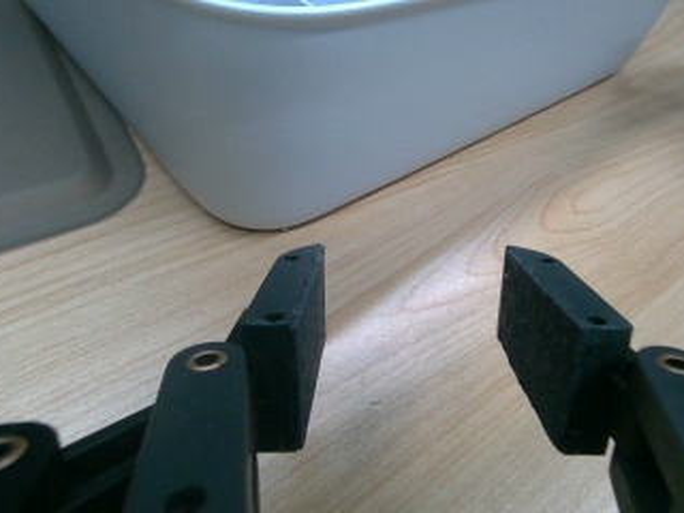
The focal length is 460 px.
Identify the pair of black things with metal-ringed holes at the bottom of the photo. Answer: gripper fingers
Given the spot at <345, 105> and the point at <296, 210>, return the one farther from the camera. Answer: point at <296, 210>
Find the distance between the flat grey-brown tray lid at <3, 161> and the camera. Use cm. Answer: 16.8
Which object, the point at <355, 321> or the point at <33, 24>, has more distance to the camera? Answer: point at <33, 24>
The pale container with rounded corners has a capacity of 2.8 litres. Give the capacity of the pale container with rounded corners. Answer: 2.8 litres
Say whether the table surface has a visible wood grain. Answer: Yes, the table surface shows a wood grain.
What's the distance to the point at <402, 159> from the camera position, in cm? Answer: 17.8
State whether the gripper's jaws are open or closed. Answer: open
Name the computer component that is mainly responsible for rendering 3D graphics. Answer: the graphics card (GPU)
